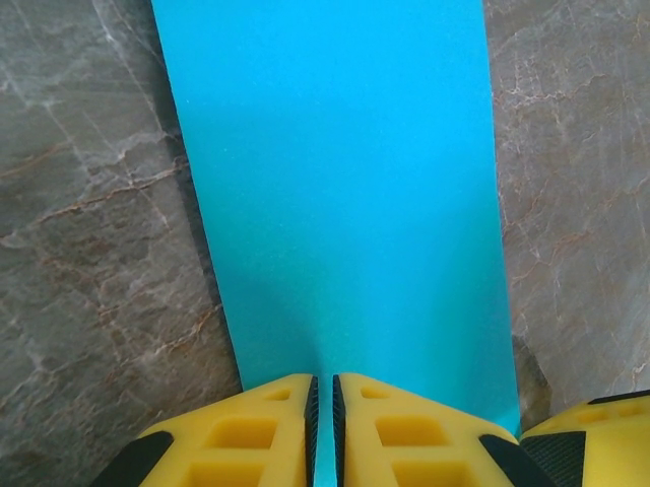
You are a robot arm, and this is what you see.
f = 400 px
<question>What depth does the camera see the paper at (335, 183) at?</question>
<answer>The depth is 9.4 cm.</answer>
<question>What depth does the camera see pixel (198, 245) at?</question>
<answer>The depth is 8.0 cm.</answer>
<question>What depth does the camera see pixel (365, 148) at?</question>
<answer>The depth is 9.7 cm.</answer>
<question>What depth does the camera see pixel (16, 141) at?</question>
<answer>The depth is 6.4 cm.</answer>
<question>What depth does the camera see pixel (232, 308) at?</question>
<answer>The depth is 8.4 cm.</answer>
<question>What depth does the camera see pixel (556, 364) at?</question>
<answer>The depth is 15.6 cm.</answer>
